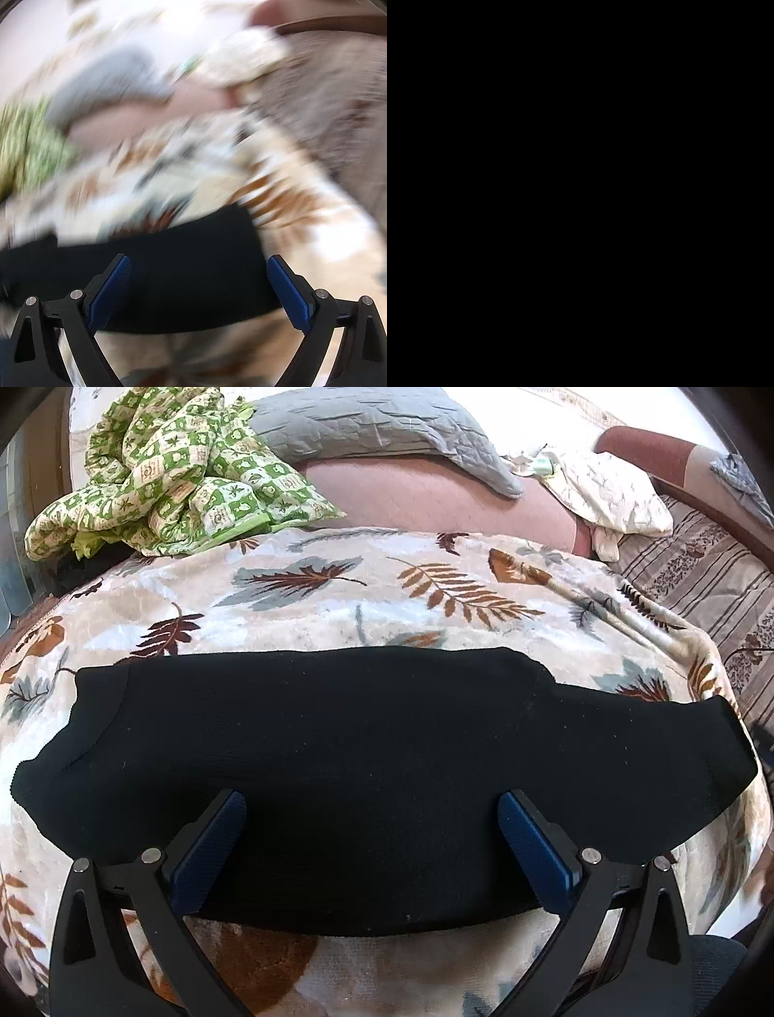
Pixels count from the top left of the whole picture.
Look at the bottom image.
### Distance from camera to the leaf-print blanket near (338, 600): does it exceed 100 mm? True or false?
true

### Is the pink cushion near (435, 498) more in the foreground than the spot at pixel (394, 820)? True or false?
false

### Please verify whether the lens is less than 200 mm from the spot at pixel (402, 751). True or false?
true

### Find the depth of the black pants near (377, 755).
From where the picture was taken, the black pants near (377, 755) is about 122 mm away.

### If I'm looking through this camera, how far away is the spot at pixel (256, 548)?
In this image, the depth of the spot at pixel (256, 548) is roughly 347 mm.

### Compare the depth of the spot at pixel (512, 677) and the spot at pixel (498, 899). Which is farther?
Of the two, the spot at pixel (512, 677) and the spot at pixel (498, 899), the farther is the spot at pixel (512, 677).

